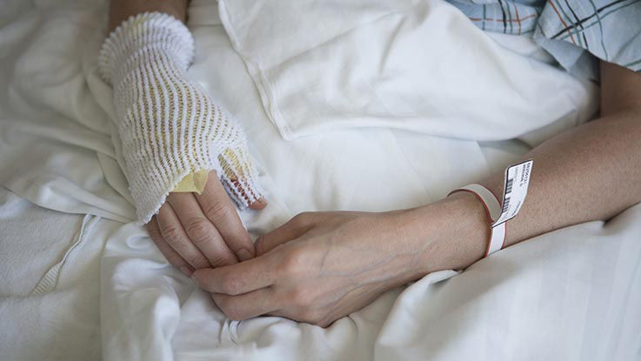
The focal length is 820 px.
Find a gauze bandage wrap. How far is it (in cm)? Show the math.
Pixel: (169, 115)
Endpoints: (125, 21), (242, 207)
Size in pixels = sqrt((242 - 125)**2 + (207 - 21)**2) = 220 px
Actual size ~ 16.0 cm
Depth = focal length * actual size / size in pixels = 820 * 16.0 / 220 = 59.6 cm
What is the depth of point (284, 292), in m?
0.55
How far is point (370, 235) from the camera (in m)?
0.56
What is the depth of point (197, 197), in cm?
58.1
